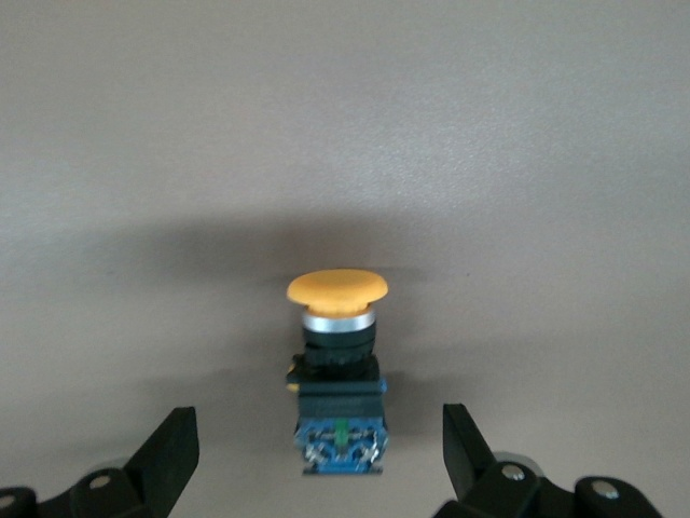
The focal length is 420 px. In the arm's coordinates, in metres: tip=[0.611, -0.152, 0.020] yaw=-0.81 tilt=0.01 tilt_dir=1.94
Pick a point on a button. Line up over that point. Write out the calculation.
Button: at (336, 356)
Where the gripper would land: (320, 412)
Gap right in the picture ≈ 0.007 m
Gap up in the picture ≈ 0.021 m
Picture right, in the arm's axes = (cos(yaw), sin(yaw)) = (cos(-0.81), sin(-0.81)) = (0.689, -0.724)
Picture up, in the arm's axes = (-sin(yaw), cos(yaw)) = (0.724, 0.689)
Move = gap right * picture right + gap up * picture up = 0.007 * (0.689, -0.724) + 0.021 * (0.724, 0.689) = (0.020, 0.009) m
Goal = tip + move = (0.611, -0.152) + (0.020, 0.009) = (0.631, -0.143) m
Distance to move = sqrt(0.020^2 + 0.009^2) = 0.022 m
Lined up before moving (within 0.02 m)? 0.022 >= 0.02, so no
